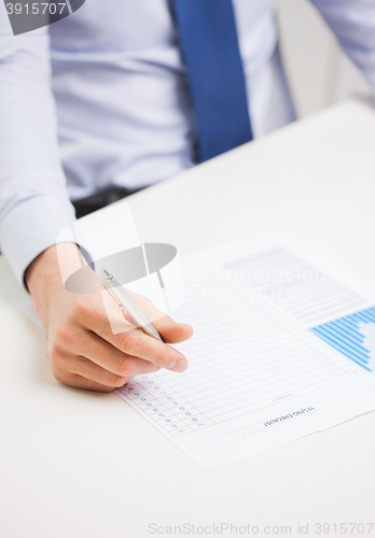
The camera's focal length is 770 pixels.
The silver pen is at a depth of 29.5 inches.
